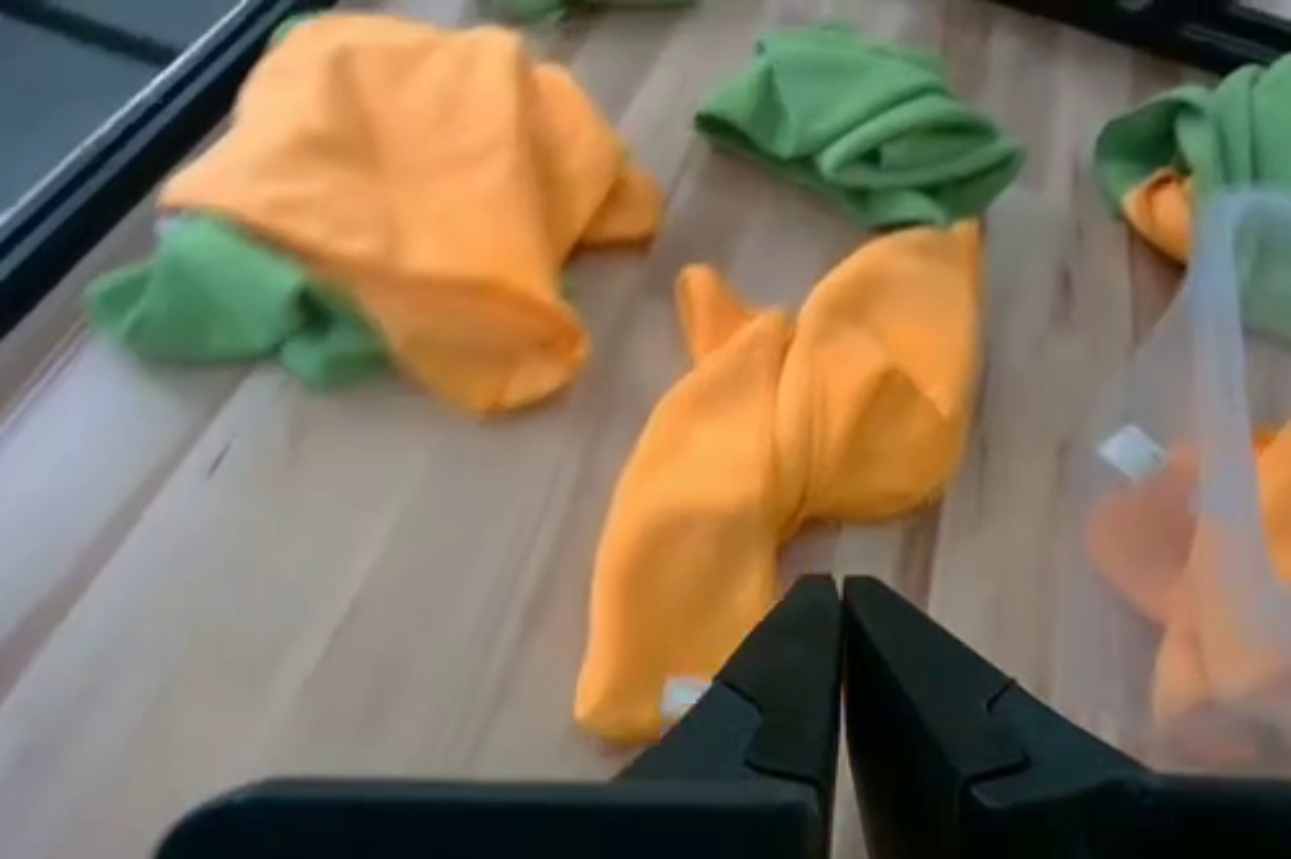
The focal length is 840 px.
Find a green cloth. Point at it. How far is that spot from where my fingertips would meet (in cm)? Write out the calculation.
Where the fingertips would meet: pixel (846, 619), depth ≈ 11.0 cm
Green cloth: pixel (842, 112), depth ≈ 45.7 cm
Ahead = object depth − fingertip depth = 45.7 − 11.0 = 34.7 cm
Right of the fingertips ≈ 3.0 cm
Down from the fingertips ≈ -21.6 cm
Total distance = √(ahead² + right² + down²) = √(34.7² + 3.0² + (-21.6)²) = 41.0 cm
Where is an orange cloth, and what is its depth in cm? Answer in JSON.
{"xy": [415, 159], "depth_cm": 38.7}
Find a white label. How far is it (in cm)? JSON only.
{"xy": [1129, 451], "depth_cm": 37.8}
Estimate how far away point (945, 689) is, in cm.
7.2
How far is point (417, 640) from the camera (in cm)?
31.9
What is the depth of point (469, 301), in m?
0.355
